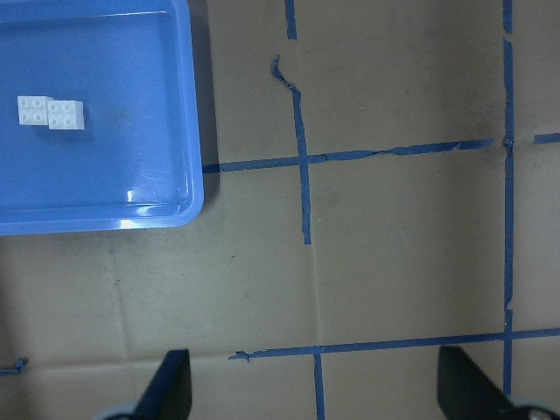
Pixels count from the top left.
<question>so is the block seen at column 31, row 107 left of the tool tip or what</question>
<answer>yes</answer>
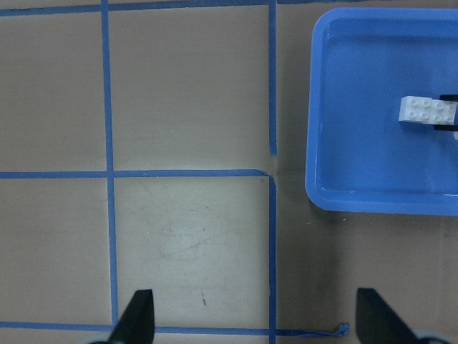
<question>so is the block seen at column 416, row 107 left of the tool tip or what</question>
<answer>no</answer>
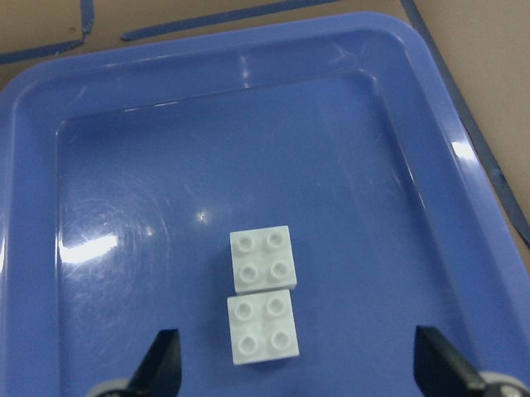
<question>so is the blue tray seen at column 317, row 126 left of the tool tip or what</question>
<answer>no</answer>
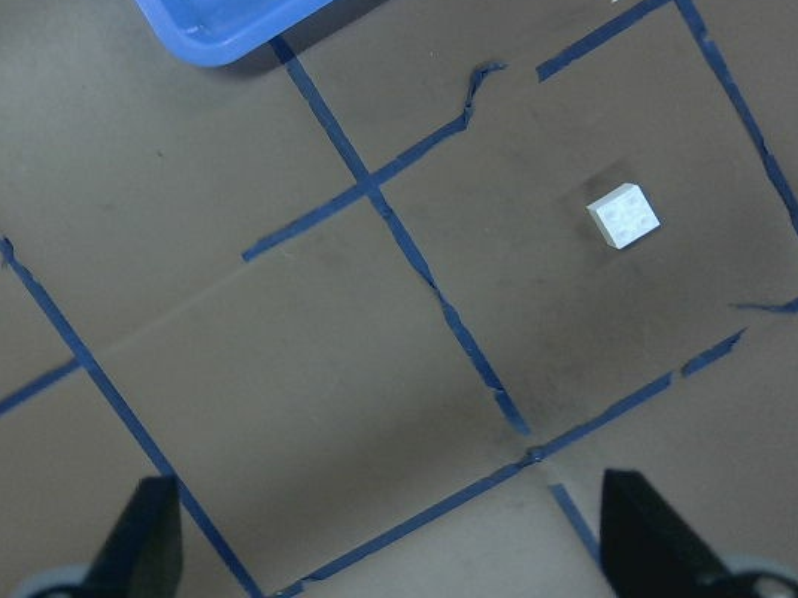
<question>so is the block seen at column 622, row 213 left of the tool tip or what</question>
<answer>no</answer>
